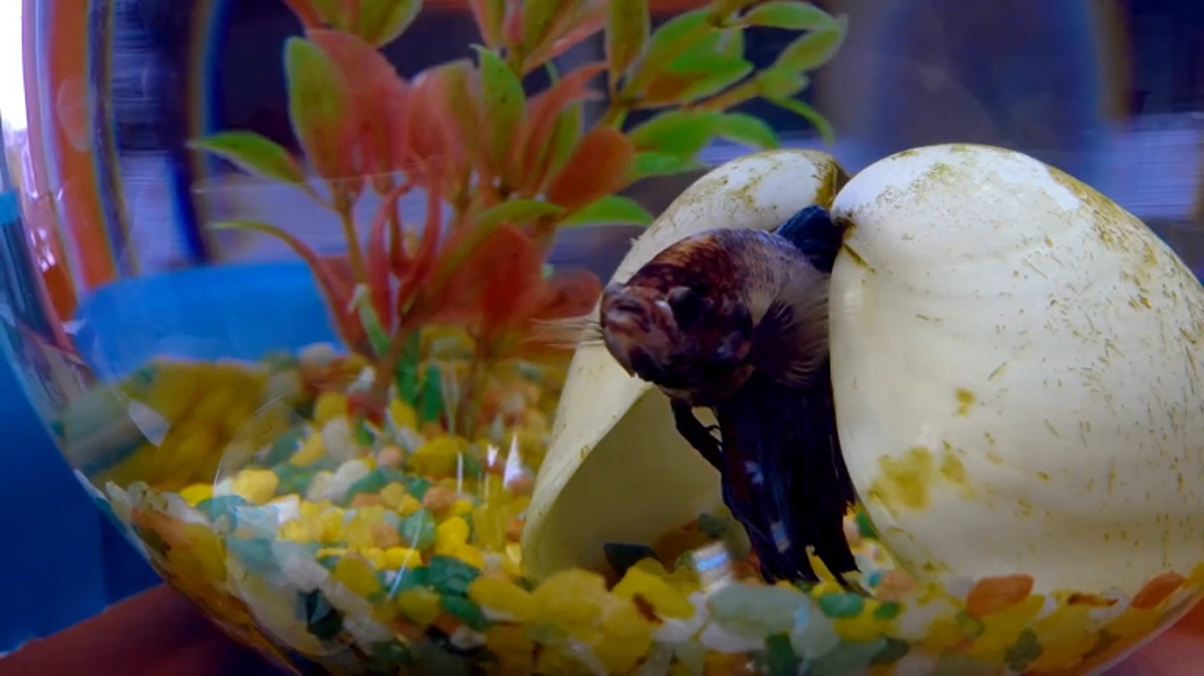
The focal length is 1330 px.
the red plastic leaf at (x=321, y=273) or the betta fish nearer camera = the betta fish
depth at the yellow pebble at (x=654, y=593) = 131 mm
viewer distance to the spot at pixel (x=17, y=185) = 180 mm
